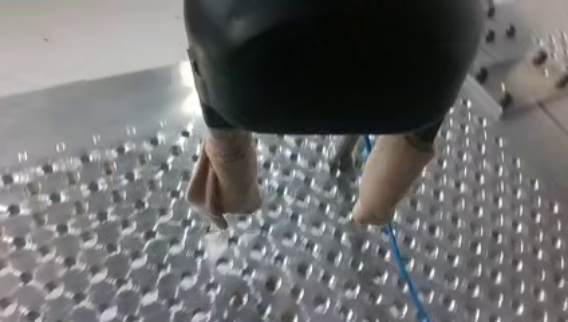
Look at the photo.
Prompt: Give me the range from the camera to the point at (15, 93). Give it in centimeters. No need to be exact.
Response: 25 cm

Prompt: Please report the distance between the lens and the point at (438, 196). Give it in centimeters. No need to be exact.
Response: 28 cm

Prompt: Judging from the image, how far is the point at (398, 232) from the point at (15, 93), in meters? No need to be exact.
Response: 0.25 m

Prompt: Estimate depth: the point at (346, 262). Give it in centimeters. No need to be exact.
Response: 23 cm

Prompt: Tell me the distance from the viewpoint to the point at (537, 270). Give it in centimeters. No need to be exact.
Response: 26 cm

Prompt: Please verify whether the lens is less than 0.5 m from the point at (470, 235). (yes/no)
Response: yes

